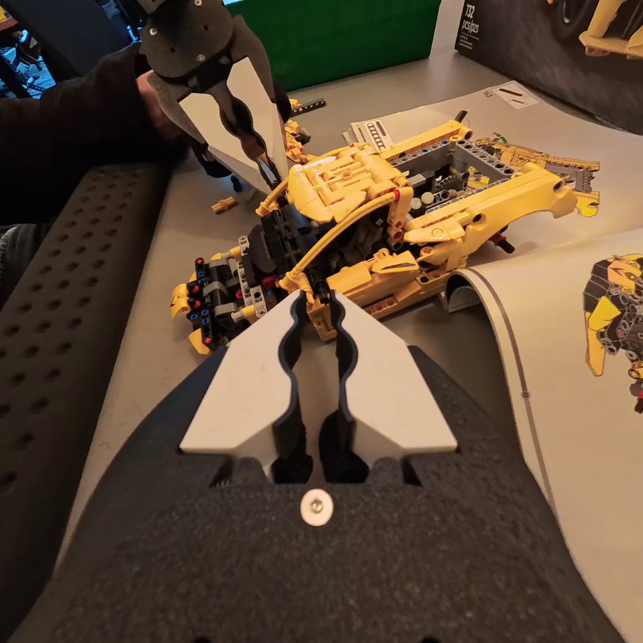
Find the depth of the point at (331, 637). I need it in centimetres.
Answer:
3.6 centimetres
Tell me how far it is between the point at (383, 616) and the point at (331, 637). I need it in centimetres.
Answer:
0.8 centimetres
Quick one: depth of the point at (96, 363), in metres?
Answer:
0.200 metres
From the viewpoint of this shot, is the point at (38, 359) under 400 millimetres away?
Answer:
Yes
